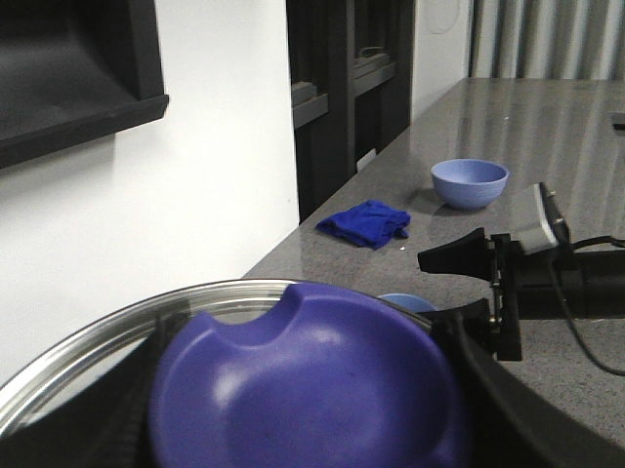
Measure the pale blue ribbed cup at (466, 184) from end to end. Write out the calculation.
Actual span ≈ 13.1 cm
Opposite edges: (434, 184), (505, 184)
Span in the image = 505 - 434 = 71 px
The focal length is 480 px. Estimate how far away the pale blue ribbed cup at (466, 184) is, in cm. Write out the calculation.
Depth = focal length × actual span / span in the image = 480 × 13.1 / 71 = 88.6 cm
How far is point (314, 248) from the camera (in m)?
0.860
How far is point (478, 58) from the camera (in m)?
2.461
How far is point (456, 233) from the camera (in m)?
0.882
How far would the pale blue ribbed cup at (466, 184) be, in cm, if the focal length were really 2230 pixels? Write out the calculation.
Depth = focal length × actual span / span in the image = 2230 × 13.1 / 71 = 411.5 cm
